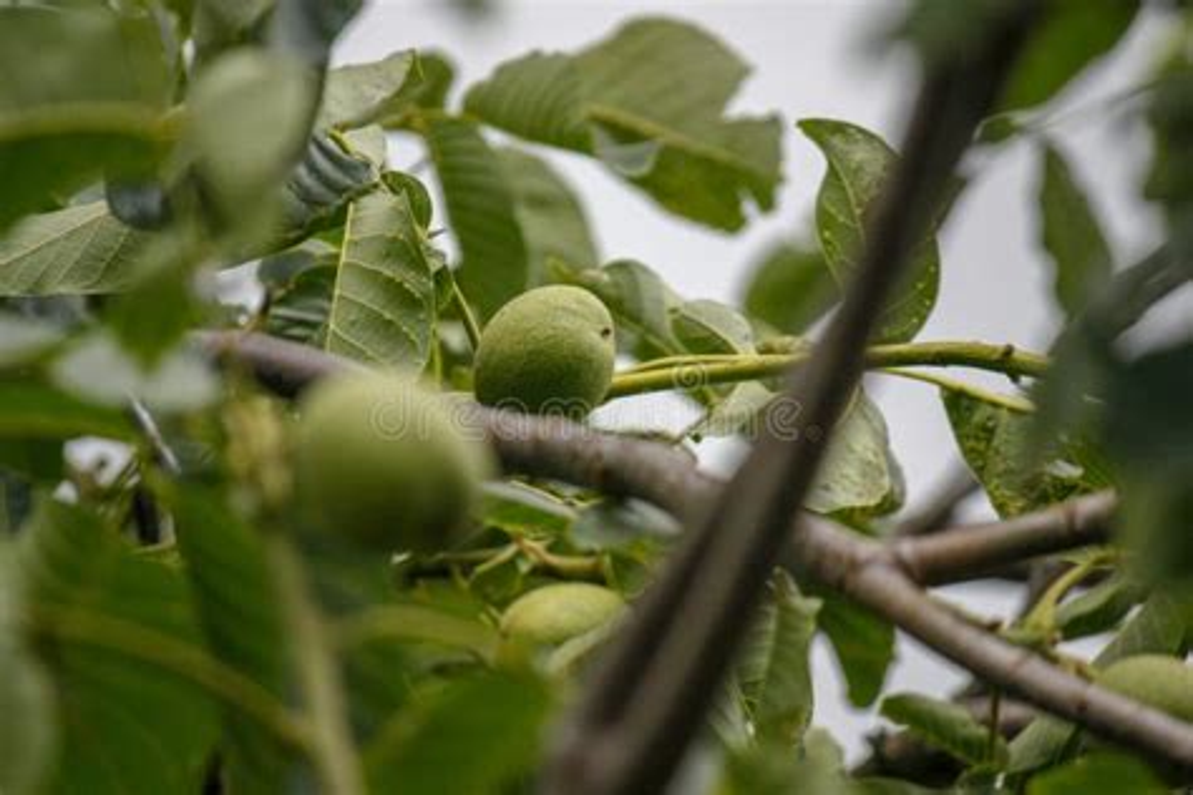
1. How much jaw opening does the green walnut fruit @ (386, 461) require?
[A] 4.3 cm
[B] 8.0 cm
[C] 1.2 cm
[D] 2.3 cm
[A] 4.3 cm
2. how far away is the green walnut fruit @ (386, 461) from the camera in this shot
[A] 138.4 cm
[B] 83.8 cm
[C] 50.8 cm
[B] 83.8 cm
